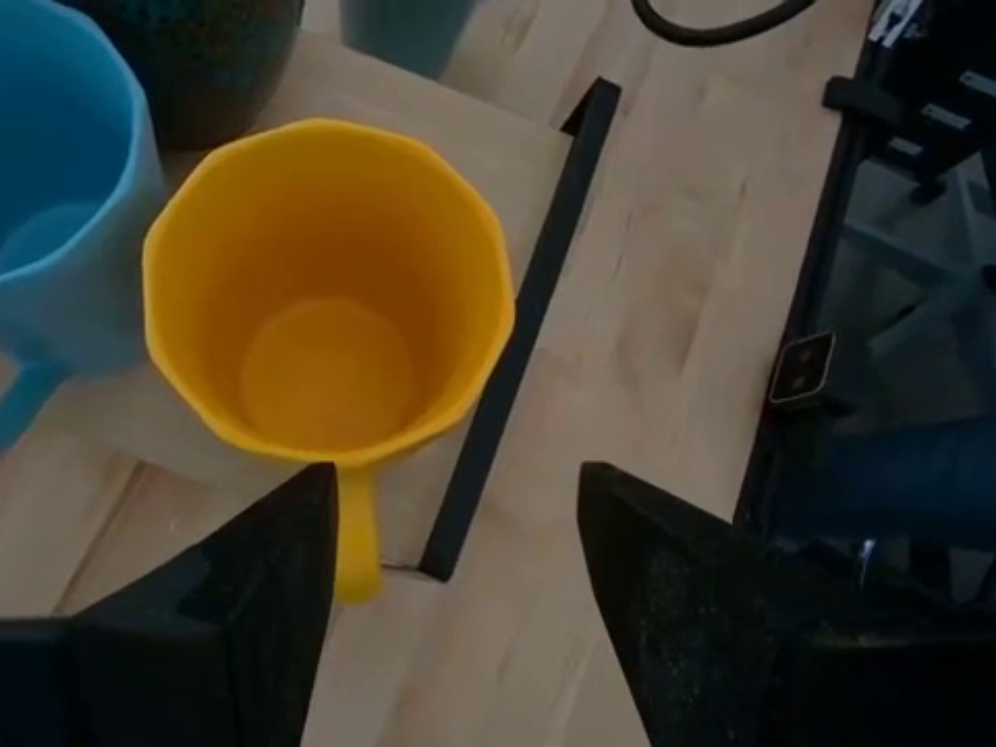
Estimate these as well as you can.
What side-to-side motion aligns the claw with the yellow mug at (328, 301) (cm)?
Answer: 3.8 centimeters left
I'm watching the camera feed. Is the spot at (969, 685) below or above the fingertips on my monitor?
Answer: below
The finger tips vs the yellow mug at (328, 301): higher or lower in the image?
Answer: lower
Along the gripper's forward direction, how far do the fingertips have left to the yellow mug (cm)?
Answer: 13.6 centimeters
